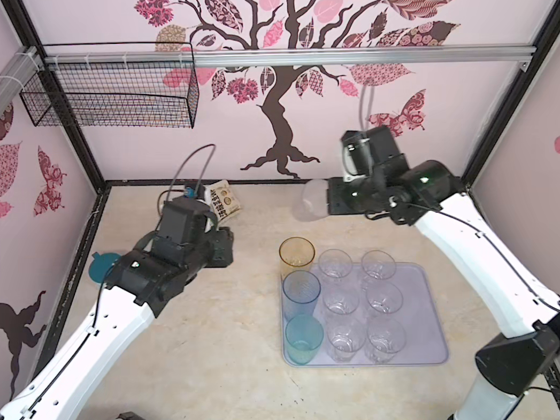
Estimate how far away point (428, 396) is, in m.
0.834
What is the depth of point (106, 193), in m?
1.225
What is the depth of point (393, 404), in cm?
82.6
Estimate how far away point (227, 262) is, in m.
0.663
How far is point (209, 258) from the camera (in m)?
0.642
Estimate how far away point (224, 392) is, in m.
0.843
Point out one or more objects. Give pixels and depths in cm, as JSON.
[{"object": "teal frosted glass", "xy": [302, 334], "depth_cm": 88.8}, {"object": "blue tall glass", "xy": [298, 285], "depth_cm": 90.4}, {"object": "yellow tall glass", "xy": [296, 253], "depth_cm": 90.8}, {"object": "lilac plastic tray", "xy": [359, 313], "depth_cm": 94.9}, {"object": "clear glass back row", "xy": [385, 297], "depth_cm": 96.5}, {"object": "clear glass", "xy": [386, 341], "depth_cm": 89.3}]
